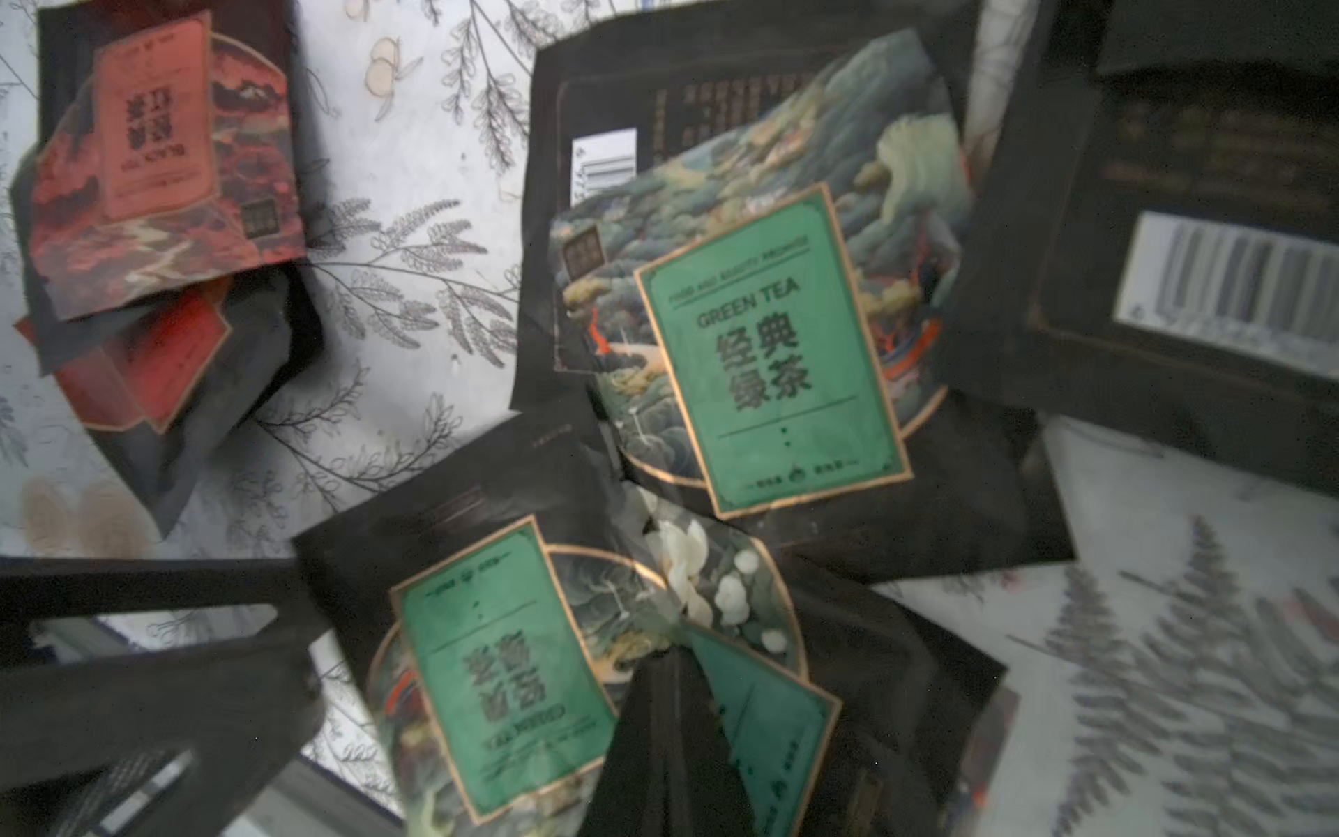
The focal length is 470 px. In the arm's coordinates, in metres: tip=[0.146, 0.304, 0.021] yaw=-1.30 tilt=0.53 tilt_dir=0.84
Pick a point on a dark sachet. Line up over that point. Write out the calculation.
Dark sachet: at (499, 582)
Going straight down, the gripper lands at: (667, 684)
Error right in the picture ≈ -0.034 m
Error up in the picture ≈ 0.018 m
Picture right, in the arm's axes = (cos(yaw), sin(yaw)) = (cos(-1.30), sin(-1.30)) = (0.267, -0.964)
Picture up, in the arm's axes = (-sin(yaw), cos(yaw)) = (0.964, 0.267)
Move = error right · picture right + error up · picture up = -0.034 · (0.267, -0.964) + 0.018 · (0.964, 0.267) = (0.008, 0.038) m
New position = tip + move = (0.146, 0.304) + (0.008, 0.038) = (0.154, 0.342) m
Length of the move = √(0.008² + 0.038²) = 0.039 m
Lined up before moving (within 0.02 m)? 0.039 ≥ 0.02, so no
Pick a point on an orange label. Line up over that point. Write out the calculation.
Orange label: at (150, 74)
Going straight down, the gripper lands at: (667, 684)
Error right in the picture ≈ -0.143 m
Error up in the picture ≈ 0.135 m
Picture right, in the arm's axes = (cos(yaw), sin(yaw)) = (cos(-1.30), sin(-1.30)) = (0.267, -0.964)
Picture up, in the arm's axes = (-sin(yaw), cos(yaw)) = (0.964, 0.267)
Move = error right · picture right + error up · picture up = -0.143 · (0.267, -0.964) + 0.135 · (0.964, 0.267) = (0.092, 0.174) m
New position = tip + move = (0.146, 0.304) + (0.092, 0.174) = (0.238, 0.478) m
Length of the move = √(0.092² + 0.174²) = 0.197 m
Lined up before moving (within 0.02 m)? 0.197 ≥ 0.02, so no
